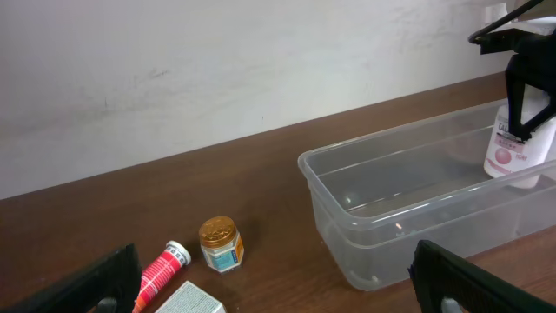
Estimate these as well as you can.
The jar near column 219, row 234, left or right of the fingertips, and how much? Probably 6.2 centimetres to the left.
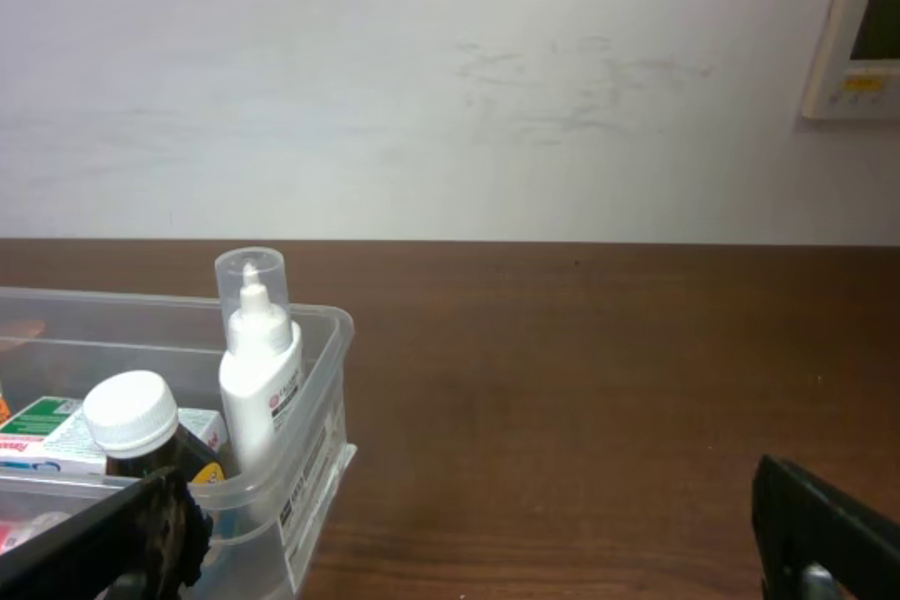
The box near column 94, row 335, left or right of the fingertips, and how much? Probably 20.5 centimetres to the left.
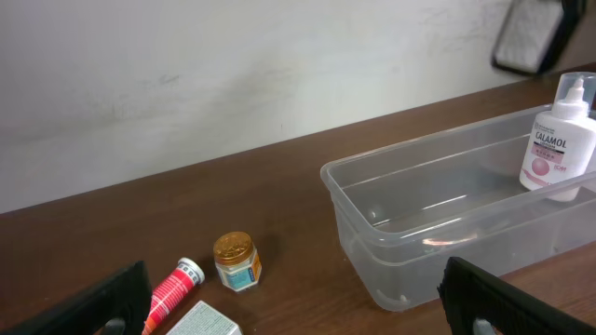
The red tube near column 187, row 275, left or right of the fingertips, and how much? Probably 11.4 centimetres to the left.
